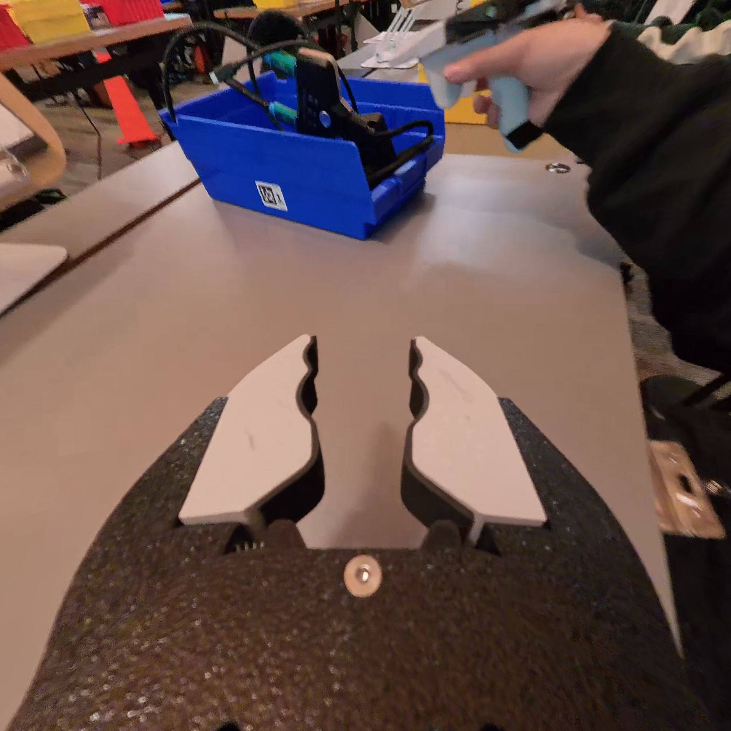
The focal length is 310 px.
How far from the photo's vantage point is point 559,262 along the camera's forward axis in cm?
32.6

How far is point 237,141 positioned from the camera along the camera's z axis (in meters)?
0.342

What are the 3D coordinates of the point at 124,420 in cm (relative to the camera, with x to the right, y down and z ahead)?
(-18.7, 4.2, 23.8)

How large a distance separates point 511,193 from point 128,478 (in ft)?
1.708

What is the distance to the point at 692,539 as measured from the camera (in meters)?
0.220

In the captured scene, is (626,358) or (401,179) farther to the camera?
(401,179)

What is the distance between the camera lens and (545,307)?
0.287 metres

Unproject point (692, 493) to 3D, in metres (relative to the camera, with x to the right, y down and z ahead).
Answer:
(0.249, 0.097, 0.233)

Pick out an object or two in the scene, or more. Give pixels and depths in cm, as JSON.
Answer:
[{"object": "bare counter", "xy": [198, 316], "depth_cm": 30.3}, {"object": "bin", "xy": [300, 186], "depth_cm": 35.0}]

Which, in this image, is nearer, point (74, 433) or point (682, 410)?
point (74, 433)

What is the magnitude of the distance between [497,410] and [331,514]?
14.3 centimetres

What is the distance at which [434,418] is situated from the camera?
8.4cm

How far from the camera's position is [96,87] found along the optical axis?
3.322 meters

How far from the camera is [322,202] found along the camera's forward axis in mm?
351

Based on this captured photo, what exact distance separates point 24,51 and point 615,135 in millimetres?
1892

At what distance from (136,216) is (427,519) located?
0.548 m

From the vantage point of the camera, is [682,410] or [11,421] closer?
[11,421]

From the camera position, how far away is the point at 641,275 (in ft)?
4.465
